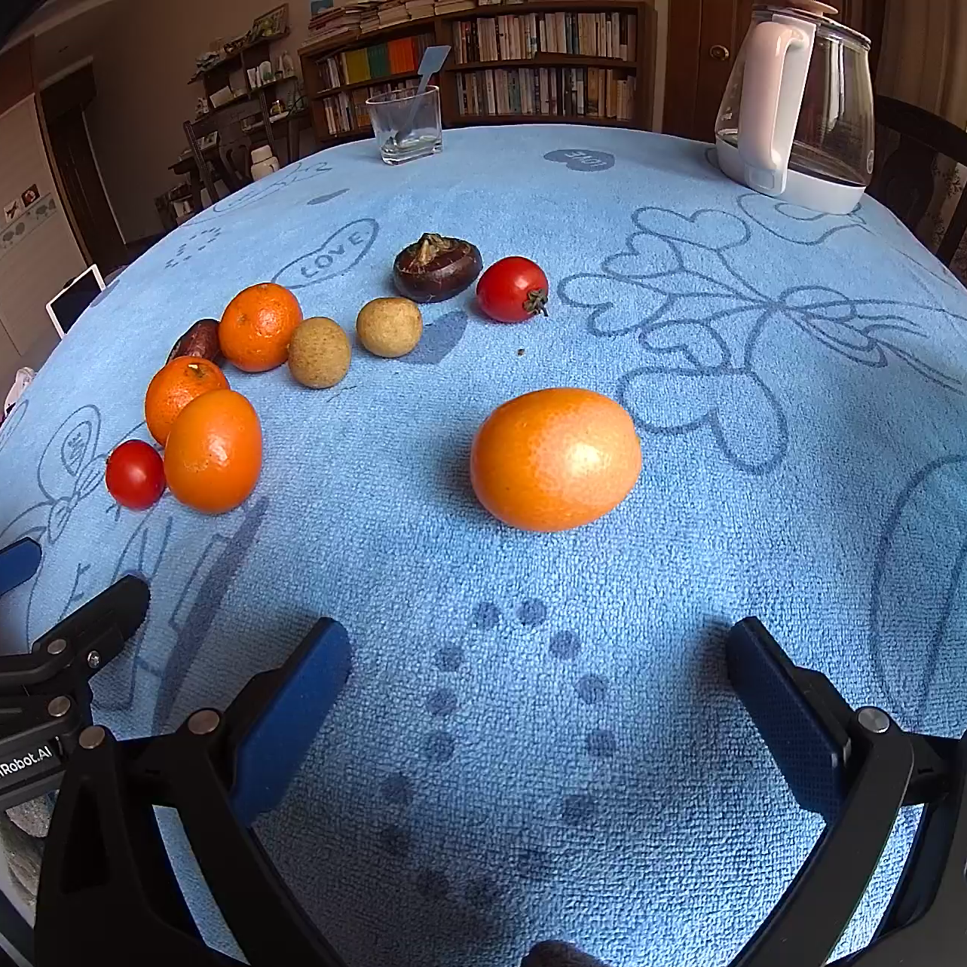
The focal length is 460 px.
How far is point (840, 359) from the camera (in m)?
0.17
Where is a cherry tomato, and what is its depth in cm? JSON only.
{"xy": [511, 290], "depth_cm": 16.8}
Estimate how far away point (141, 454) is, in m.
0.13
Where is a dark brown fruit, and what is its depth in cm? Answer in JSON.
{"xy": [432, 270], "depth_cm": 18.2}
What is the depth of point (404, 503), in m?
0.13
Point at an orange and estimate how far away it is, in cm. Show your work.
Pixel: (558, 457)
Endpoints: (472, 486), (636, 432)
Size in the image = √((636 − 472)² + (486 − 432)²) = 173 px
True size ≈ 4.3 cm
Depth = focal length × true size ÷ size in the image = 460 × 4.3 ÷ 173 = 11.4 cm
